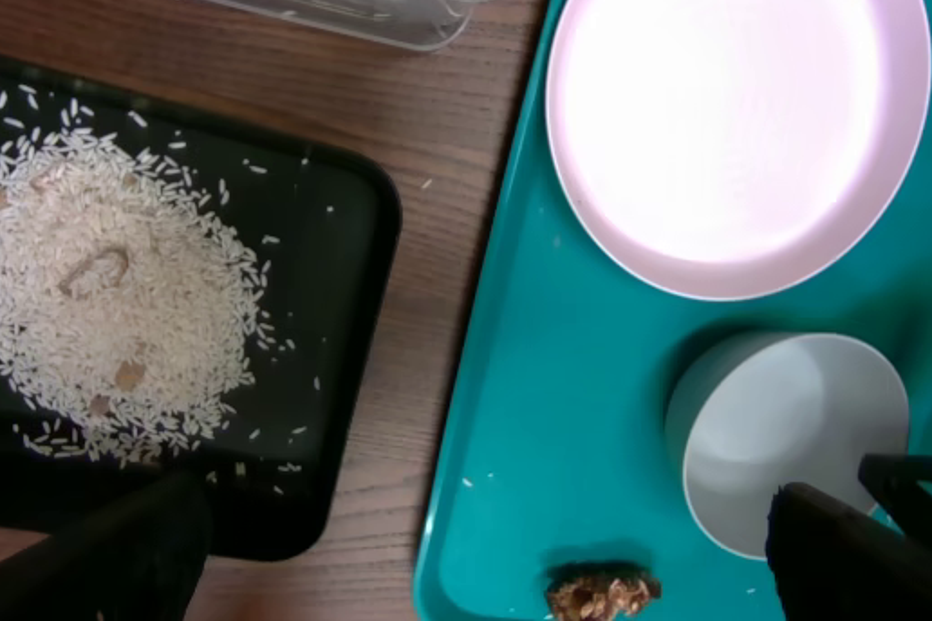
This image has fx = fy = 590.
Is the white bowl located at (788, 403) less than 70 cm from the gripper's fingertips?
yep
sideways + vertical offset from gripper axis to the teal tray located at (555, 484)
right by 3.5 cm / down by 16.1 cm
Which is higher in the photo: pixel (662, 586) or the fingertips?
the fingertips
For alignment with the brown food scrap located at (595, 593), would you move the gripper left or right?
right
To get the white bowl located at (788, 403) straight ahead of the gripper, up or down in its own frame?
down
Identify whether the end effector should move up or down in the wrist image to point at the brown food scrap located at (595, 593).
down
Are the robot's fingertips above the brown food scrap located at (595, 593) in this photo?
yep
